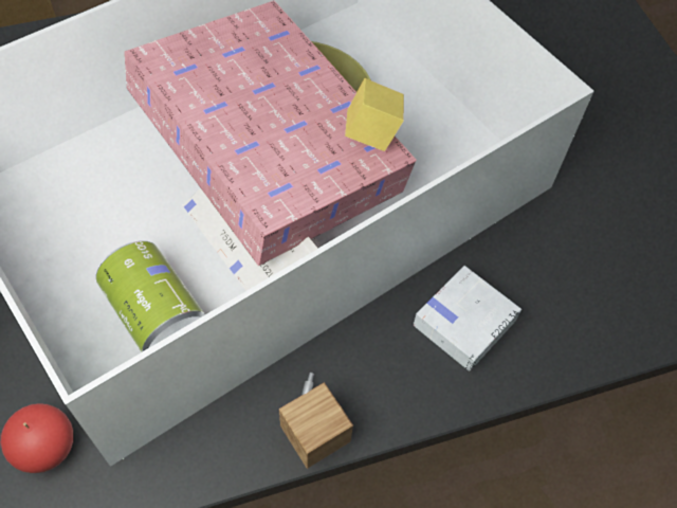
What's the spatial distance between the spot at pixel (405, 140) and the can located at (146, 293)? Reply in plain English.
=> Measured in 3D, the distance from the spot at pixel (405, 140) to the can located at (146, 293) is 15.5 inches.
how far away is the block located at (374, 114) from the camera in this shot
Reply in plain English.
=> Looking through the camera, the block located at (374, 114) is about 31.7 inches away.
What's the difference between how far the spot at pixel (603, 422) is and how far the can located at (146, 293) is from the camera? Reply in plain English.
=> Seen from the camera, the spot at pixel (603, 422) lies further off than the can located at (146, 293) by about 39.9 inches.
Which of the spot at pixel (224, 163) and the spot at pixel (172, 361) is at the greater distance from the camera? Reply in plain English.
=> In this photo, of the spot at pixel (224, 163) and the spot at pixel (172, 361), the more distant one is the spot at pixel (224, 163).
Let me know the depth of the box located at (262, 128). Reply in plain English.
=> The box located at (262, 128) is at a depth of 32.9 inches.
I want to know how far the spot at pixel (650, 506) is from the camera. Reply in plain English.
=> Looking through the camera, the spot at pixel (650, 506) is about 67.4 inches away.
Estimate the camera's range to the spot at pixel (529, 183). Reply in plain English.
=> Relative to the camera, the spot at pixel (529, 183) sits at a depth of 36.2 inches.
